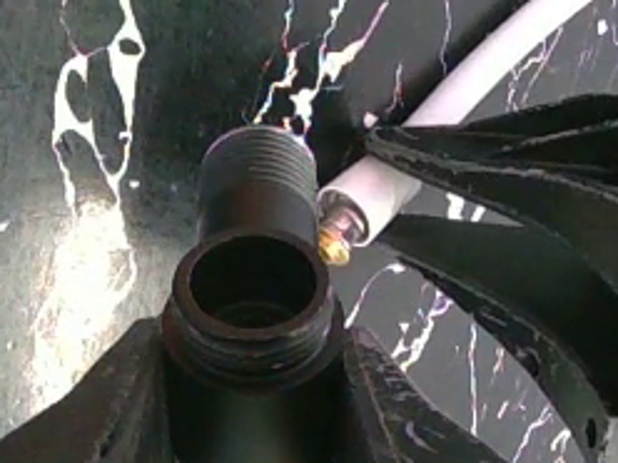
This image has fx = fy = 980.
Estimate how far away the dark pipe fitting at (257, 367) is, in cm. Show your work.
Actual size: about 2.2 cm
Edges: (168, 367), (340, 367)
Size in pixels = 340 - 168 = 172 px
Depth = focal length * actual size / size in pixels = 980 * 2.2 / 172 = 12.5 cm
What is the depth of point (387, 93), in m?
0.327
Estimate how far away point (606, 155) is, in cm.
27.9
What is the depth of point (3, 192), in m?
0.245
